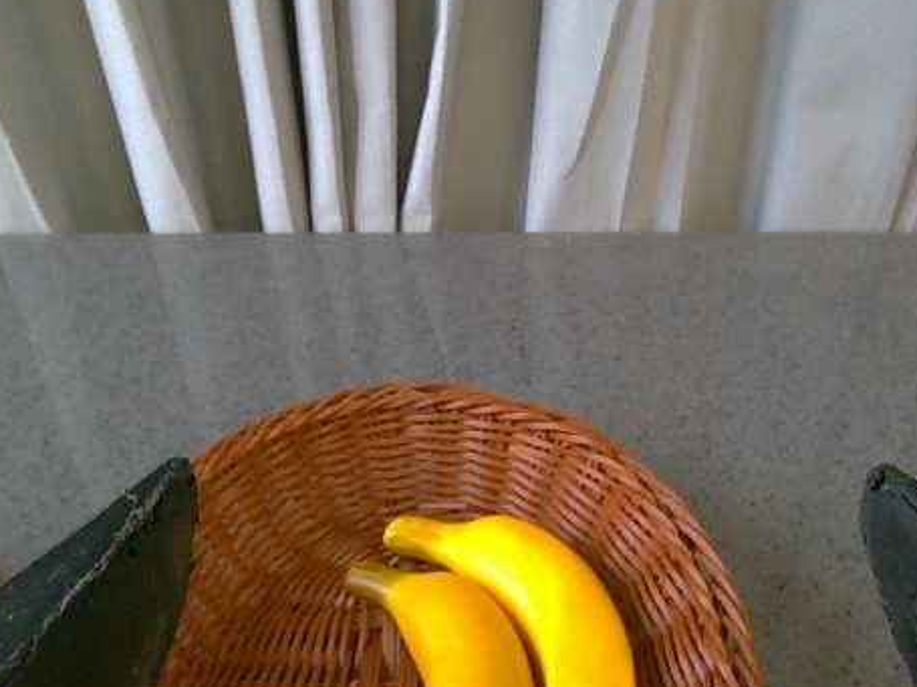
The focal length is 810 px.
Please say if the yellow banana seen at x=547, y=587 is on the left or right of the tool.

Right

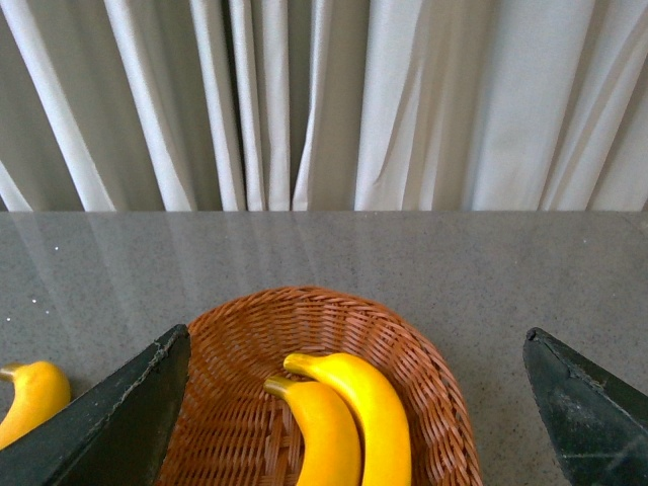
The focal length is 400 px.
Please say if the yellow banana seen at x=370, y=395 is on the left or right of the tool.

Right

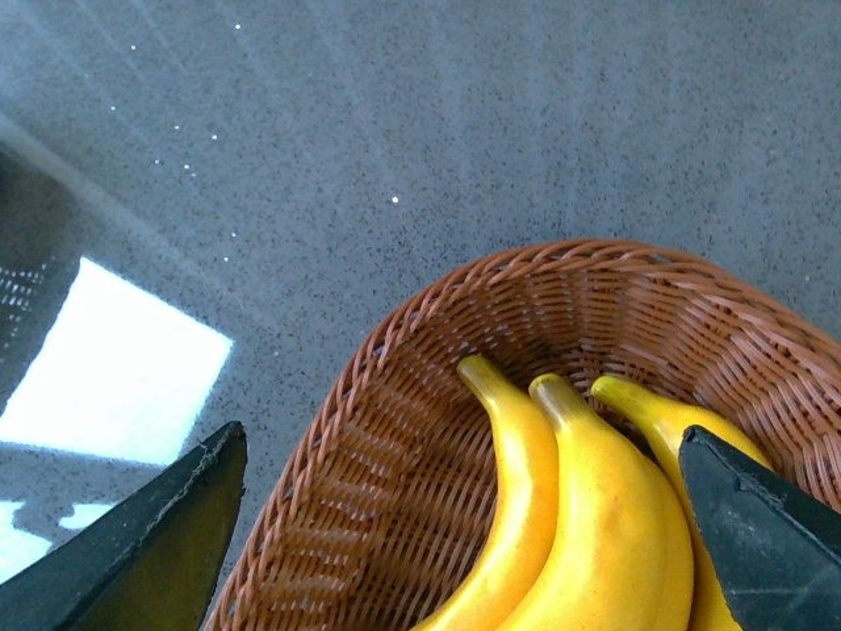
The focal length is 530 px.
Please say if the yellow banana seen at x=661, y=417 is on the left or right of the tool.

Right

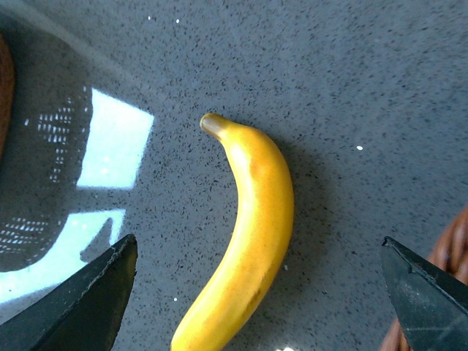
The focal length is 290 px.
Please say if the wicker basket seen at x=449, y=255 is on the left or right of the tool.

Right

